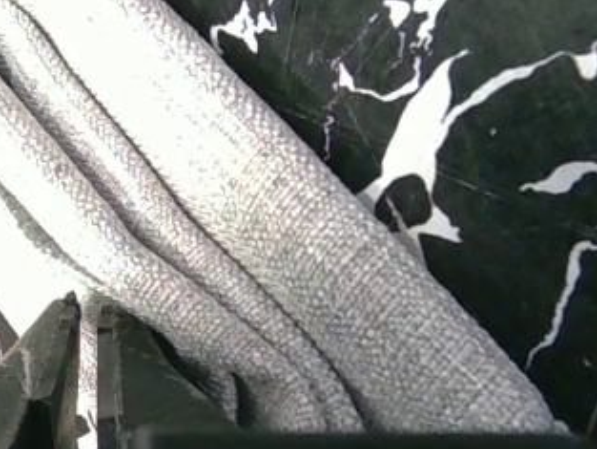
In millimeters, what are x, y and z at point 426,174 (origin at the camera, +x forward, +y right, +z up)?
(104, 15, 6)

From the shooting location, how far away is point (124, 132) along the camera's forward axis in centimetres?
12.9

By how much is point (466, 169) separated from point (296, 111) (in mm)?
26

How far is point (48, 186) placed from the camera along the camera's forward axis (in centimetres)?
12.9

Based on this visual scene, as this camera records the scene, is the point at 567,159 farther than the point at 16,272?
No

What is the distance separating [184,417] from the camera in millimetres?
89

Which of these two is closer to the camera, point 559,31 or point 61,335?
point 559,31

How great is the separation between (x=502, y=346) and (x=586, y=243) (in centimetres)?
1.8

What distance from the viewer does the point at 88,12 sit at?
0.125 m

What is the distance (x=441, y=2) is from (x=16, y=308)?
0.099m

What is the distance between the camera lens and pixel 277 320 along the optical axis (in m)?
0.120

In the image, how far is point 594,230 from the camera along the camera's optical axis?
0.093 m

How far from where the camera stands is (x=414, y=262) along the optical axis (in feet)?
0.351

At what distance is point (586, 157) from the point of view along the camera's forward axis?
9.1 centimetres

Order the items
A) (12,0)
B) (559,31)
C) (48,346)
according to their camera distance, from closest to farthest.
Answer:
(559,31), (48,346), (12,0)

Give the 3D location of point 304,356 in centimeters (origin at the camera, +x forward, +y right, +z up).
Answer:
(11.8, 0.0, -1.8)

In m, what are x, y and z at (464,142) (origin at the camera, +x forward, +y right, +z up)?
(0.099, 0.018, 0.009)

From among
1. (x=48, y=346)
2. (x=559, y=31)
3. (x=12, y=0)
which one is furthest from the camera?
(x=12, y=0)

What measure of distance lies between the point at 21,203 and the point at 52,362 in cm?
3.6

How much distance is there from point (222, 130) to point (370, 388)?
0.132ft

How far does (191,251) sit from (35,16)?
0.162 ft

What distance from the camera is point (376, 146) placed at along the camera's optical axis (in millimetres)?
108
